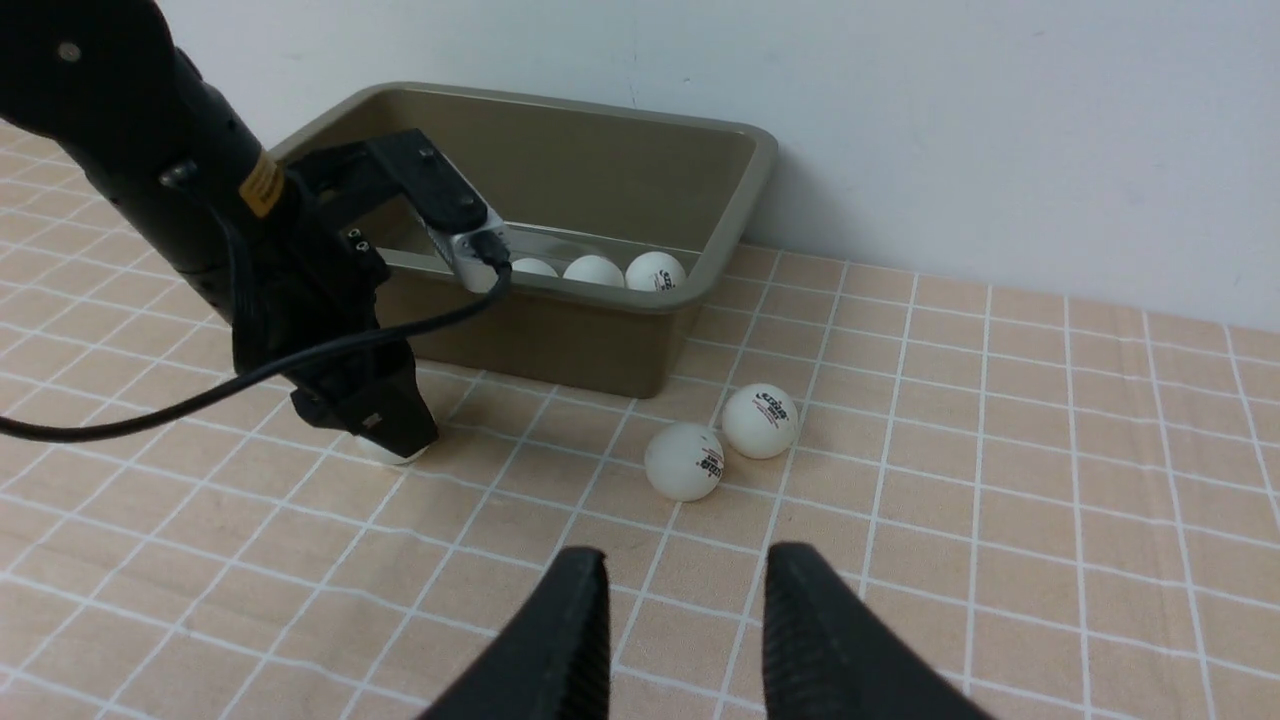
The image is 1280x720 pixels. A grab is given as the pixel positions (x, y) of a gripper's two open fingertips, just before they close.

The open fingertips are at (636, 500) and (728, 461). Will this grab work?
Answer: Yes

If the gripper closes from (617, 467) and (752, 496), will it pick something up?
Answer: Yes

